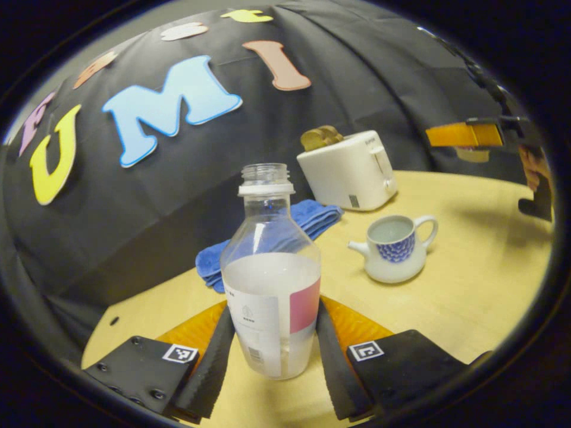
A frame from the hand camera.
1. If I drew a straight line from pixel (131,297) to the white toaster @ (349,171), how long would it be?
approximately 77.7 cm
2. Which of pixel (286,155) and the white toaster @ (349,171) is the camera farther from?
pixel (286,155)
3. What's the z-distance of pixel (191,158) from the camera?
approximately 40.2 cm
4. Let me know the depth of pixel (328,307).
approximately 11.6 cm
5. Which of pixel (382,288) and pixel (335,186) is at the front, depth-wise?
pixel (382,288)
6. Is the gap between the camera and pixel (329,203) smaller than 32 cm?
no
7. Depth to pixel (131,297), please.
approximately 42.9 cm
